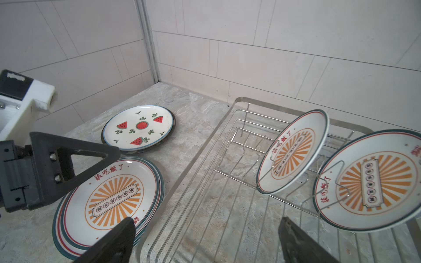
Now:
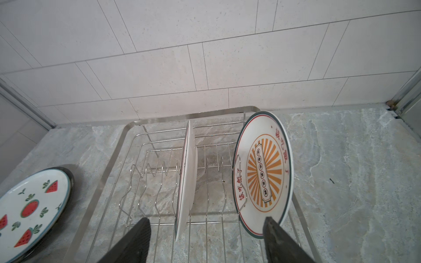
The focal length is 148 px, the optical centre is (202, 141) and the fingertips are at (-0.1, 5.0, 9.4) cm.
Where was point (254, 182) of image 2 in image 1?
[352, 190]
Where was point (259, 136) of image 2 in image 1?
[376, 152]
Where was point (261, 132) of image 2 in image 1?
[383, 149]
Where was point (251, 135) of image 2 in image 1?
[361, 150]
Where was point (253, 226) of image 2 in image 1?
[341, 222]
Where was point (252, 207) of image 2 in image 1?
[340, 209]
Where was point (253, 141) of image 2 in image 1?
[363, 156]
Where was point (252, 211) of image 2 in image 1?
[341, 212]
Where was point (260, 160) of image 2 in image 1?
[371, 173]
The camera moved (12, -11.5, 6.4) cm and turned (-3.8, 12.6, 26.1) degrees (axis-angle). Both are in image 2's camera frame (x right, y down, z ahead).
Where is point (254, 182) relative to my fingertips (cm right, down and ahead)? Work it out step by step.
Same point in image 1: (352, 190)
Lens distortion: small
Corrected for the turn = (352, 190) rotated by (3.8, -12.6, -26.1) degrees = (300, 121)
Disparity in y = 121 − 182 = -61 px
Pixels from centre = 121 − 141 = -20 px
Depth = (focal length × move down − pixels from centre × move ahead) ÷ disparity = (148 × (-11.5) − (-20) × 6.4) ÷ (-61) = (-1702 − (-128)) ÷ (-61) = -1574 ÷ (-61) = 25.8 cm
Right of the camera ≈ 9.1 cm
Down from the camera ≈ 6.7 cm
Offset = (right, down, depth) − fingertips = (9.1, 6.7, 25.8) − (-0.1, 5.0, 9.4) = (9.2, 1.7, 16.4) cm
Between the fingers? no
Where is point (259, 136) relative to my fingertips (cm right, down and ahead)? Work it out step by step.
Same point in image 1: (376, 152)
Lens distortion: small
Corrected for the turn = (376, 152) rotated by (3.8, -12.6, -26.1) degrees = (304, 84)
Disparity in y = 84 − 136 = -52 px
Pixels from centre = 84 − 141 = -57 px
Depth = (focal length × move down − pixels from centre × move ahead) ÷ disparity = (148 × (-11.5) − (-57) × 6.4) ÷ (-52) = (-1702 − (-364.8)) ÷ (-52) = -1337.2 ÷ (-52) = 25.7 cm
Right of the camera = (x − centre x) × depth ÷ focal length = (259 − 202) × 25.7 ÷ 148 = 9.9 cm
Down from the camera = (y − centre y) × depth ÷ focal length = (136 − 141) × 25.7 ÷ 148 = -0.9 cm
Offset = (right, down, depth) − fingertips = (9.9, -0.9, 25.7) − (-0.1, 5.0, 9.4) = (10.0, -5.9, 16.3) cm
Between the fingers? no
